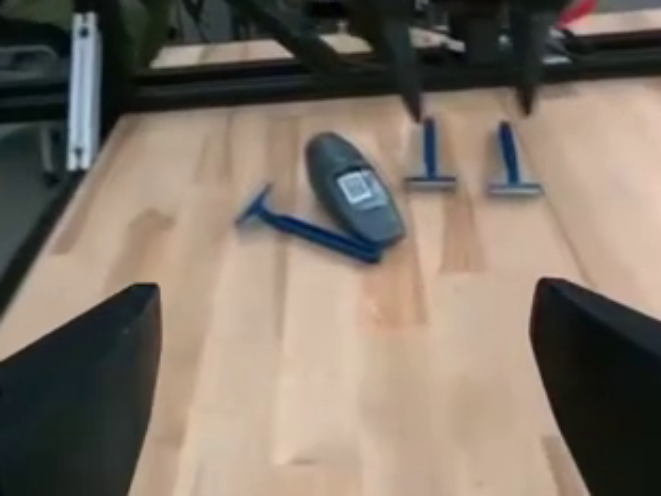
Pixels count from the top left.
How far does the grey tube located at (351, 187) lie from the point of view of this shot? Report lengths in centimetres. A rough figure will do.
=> It's roughly 49 centimetres from the lens.
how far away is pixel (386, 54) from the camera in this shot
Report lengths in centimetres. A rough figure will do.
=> Roughly 39 centimetres from the viewpoint.
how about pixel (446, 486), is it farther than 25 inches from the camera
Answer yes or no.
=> No.
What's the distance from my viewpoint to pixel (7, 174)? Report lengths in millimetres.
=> Depth: 2347 millimetres.
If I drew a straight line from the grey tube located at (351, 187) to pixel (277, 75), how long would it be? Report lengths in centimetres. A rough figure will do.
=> My estimate is 26 centimetres.
